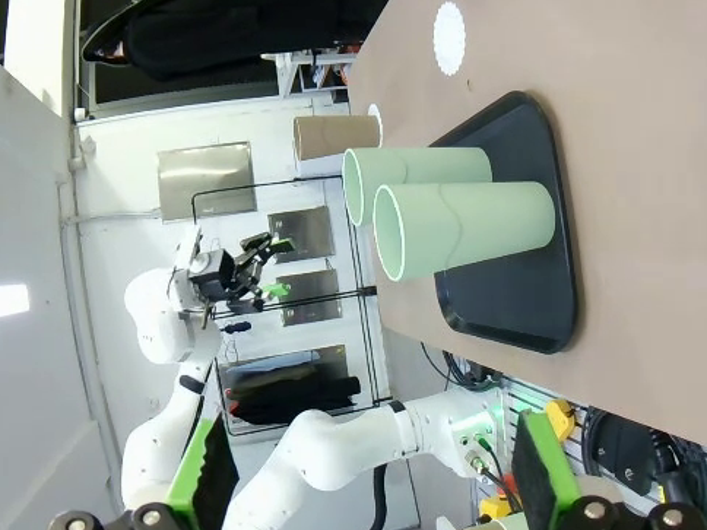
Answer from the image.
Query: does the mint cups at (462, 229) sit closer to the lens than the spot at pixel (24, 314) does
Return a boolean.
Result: true
